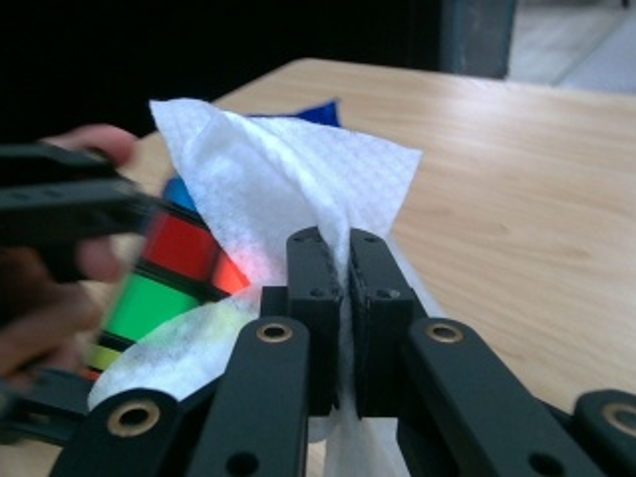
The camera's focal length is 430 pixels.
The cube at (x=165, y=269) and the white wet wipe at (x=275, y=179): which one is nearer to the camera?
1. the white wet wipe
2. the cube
1. the white wet wipe
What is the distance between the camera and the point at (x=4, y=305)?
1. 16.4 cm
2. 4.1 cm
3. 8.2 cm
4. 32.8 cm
1. 16.4 cm
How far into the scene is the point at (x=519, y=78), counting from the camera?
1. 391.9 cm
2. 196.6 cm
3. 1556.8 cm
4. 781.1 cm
2. 196.6 cm
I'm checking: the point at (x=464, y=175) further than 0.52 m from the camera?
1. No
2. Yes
1. No
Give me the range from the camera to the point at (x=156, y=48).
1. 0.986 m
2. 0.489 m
1. 0.986 m
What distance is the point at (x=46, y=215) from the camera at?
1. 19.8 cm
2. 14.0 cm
2. 14.0 cm
